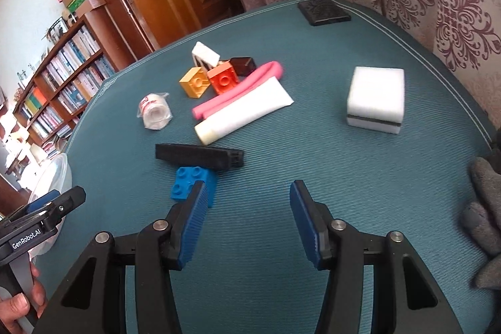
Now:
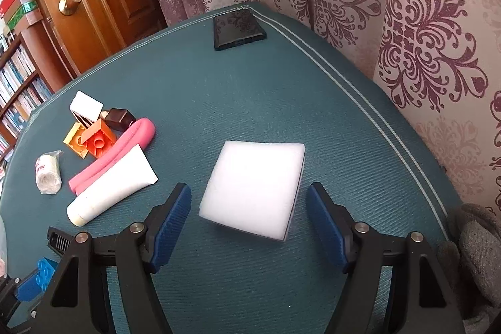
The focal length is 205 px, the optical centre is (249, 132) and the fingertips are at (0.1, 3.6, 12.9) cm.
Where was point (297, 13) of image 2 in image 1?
[373, 3]
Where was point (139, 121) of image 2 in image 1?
[270, 62]
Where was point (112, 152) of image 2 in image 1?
[243, 85]
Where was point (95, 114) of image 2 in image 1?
[214, 61]
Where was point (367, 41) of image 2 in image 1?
[427, 24]
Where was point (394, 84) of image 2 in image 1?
[447, 53]
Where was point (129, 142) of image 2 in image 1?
[263, 76]
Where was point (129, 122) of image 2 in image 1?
[252, 67]
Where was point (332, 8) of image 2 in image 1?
out of view
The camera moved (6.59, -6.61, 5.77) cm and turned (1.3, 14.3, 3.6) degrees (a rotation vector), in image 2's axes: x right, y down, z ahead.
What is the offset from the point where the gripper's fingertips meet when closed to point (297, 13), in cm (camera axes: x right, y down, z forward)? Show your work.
Match in image 1: (373, 3)
Lens distortion: too large to triangulate
Depth by eye ≈ 26.6 cm
Right of the camera ≈ 7.3 cm
Down from the camera ≈ -17.9 cm
From the fingertips = (right, down, depth) - fingertips = (7.3, -17.9, 26.6) - (0.1, 3.6, 12.9) = (7.2, -21.5, 13.7) cm
Between the fingers? no
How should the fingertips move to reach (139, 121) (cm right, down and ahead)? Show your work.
Match in image 1: (270, 62)
Lens distortion: too large to triangulate
Depth by eye ≈ 17.7 cm
Right of the camera ≈ -10.6 cm
Down from the camera ≈ -1.1 cm
From the fingertips = (right, down, depth) - fingertips = (-10.6, -1.1, 17.7) - (0.1, 3.6, 12.9) = (-10.7, -4.7, 4.8) cm
Between the fingers? no
